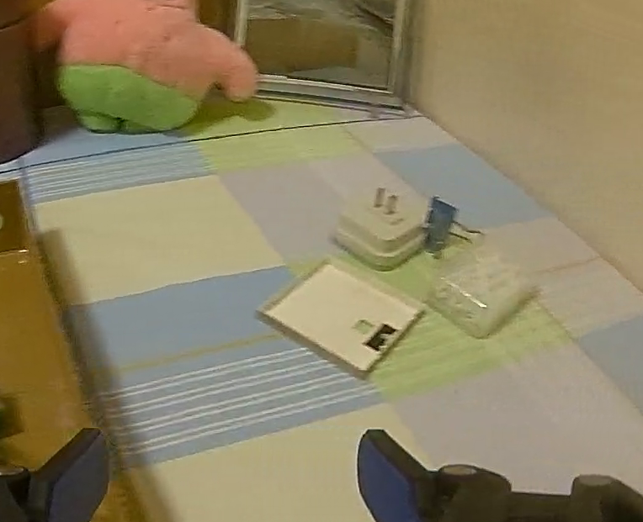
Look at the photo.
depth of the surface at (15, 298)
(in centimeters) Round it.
approx. 41 centimeters
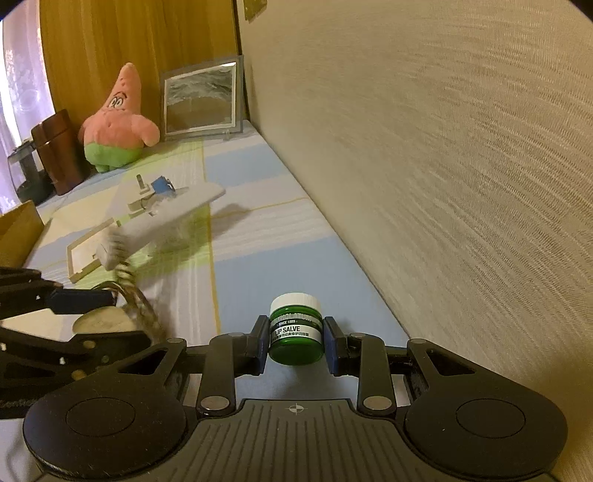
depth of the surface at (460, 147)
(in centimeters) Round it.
approx. 9 centimeters
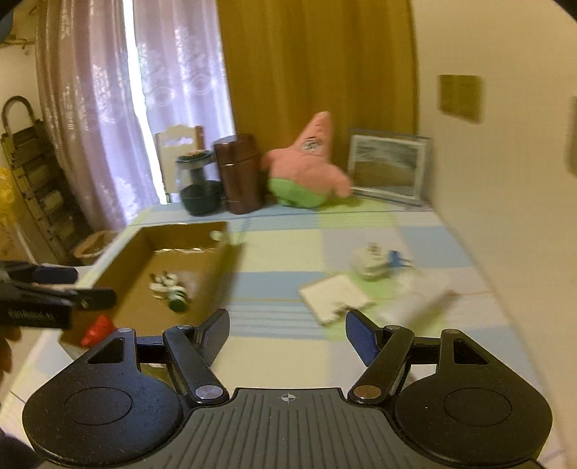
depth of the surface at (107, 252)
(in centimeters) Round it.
approx. 59 centimeters
